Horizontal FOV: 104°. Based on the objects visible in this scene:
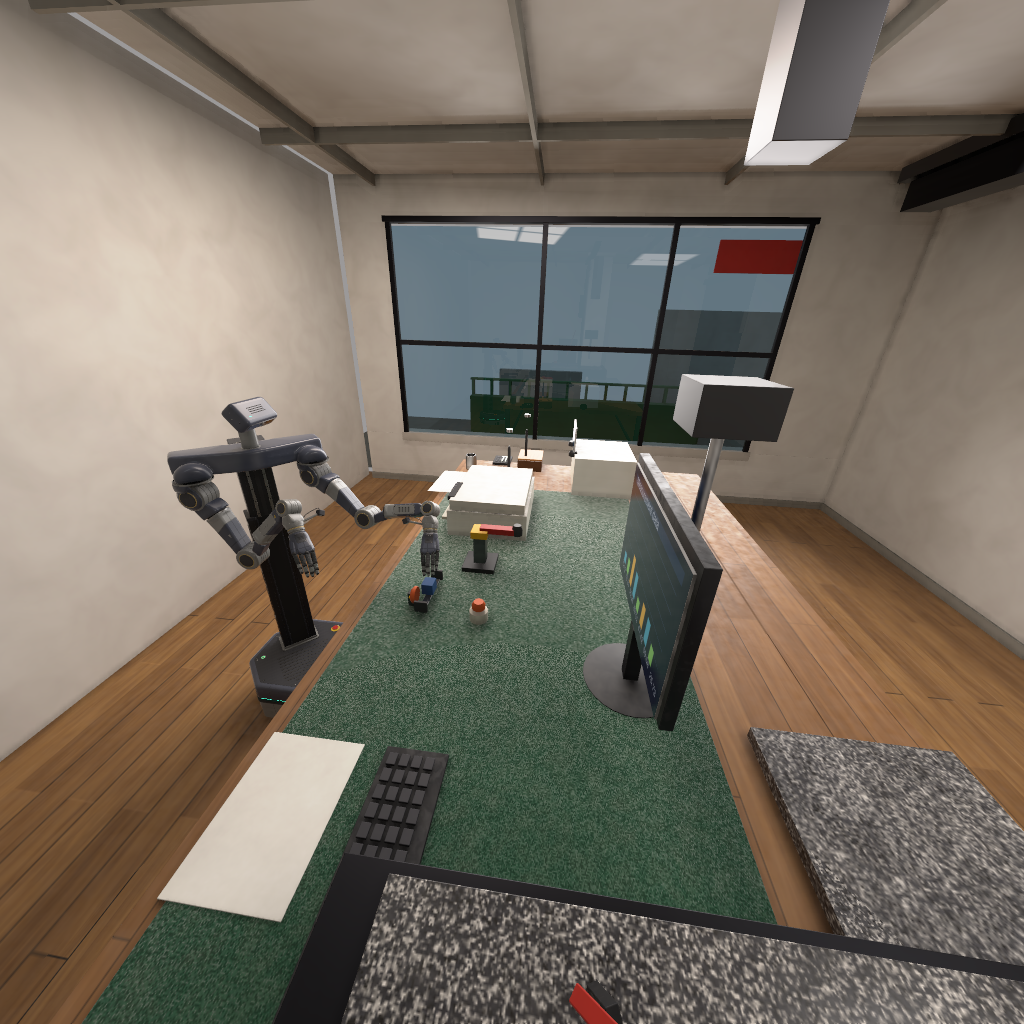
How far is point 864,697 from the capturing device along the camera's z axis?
1.35 meters

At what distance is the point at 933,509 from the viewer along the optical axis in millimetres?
3233

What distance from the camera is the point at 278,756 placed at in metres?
1.11

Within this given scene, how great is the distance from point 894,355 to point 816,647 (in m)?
3.81

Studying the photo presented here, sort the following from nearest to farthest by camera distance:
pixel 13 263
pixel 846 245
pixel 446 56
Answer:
pixel 13 263 < pixel 446 56 < pixel 846 245

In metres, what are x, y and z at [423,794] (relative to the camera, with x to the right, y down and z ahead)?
(-0.226, 0.722, 1.012)

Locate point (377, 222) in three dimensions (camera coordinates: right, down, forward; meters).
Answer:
(-1.321, -2.842, 3.890)

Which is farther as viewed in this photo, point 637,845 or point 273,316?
point 273,316

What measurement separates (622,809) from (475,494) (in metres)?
1.60

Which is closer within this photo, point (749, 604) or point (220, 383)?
point (749, 604)

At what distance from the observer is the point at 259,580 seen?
3.08 meters

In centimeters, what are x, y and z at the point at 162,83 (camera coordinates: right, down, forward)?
(-200.8, -246.2, 227.7)

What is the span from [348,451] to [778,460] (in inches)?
192.30

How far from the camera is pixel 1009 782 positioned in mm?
1845

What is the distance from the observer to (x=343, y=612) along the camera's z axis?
277.5cm

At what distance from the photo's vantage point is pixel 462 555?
2.08 metres

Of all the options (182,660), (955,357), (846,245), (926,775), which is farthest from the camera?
(846,245)

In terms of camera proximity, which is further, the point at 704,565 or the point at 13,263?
the point at 13,263

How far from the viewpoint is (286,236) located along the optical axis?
3.36 metres

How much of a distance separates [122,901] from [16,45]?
135.51 inches

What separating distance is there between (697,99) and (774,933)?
11.827 feet

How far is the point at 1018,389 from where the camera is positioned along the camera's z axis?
2699 mm

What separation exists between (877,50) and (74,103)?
12.179 feet
